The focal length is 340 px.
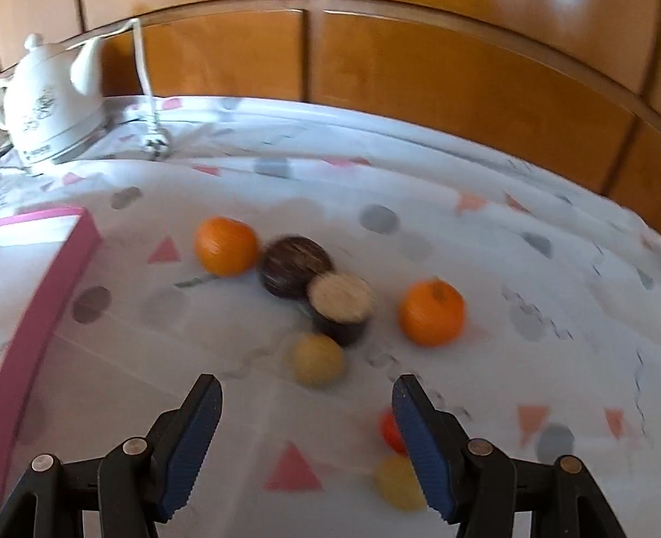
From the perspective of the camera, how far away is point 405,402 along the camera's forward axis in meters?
0.102

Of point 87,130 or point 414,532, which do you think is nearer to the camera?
point 414,532

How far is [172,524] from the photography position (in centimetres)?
10.7

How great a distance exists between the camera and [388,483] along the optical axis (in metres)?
0.122

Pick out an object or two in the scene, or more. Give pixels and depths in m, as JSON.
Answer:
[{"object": "pink tray", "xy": [22, 339], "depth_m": 0.128}, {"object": "yellow fruit", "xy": [318, 360], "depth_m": 0.160}]

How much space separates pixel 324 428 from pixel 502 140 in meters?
0.346

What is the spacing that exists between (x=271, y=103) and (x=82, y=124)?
0.844 feet

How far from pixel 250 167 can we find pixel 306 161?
48mm

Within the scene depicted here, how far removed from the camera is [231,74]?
357 millimetres

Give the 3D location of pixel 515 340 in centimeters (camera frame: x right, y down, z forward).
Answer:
(12.5, 4.6, 19.8)

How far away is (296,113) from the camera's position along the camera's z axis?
35.2cm

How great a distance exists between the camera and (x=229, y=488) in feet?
0.408

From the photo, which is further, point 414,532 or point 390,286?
point 390,286

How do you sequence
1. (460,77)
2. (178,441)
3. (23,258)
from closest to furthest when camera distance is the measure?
(178,441) < (23,258) < (460,77)

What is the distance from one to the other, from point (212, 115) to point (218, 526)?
0.413 metres

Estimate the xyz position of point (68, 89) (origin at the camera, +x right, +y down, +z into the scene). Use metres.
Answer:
(-0.321, -0.235, 0.281)

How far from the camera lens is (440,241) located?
0.822 feet

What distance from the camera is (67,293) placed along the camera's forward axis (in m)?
0.178
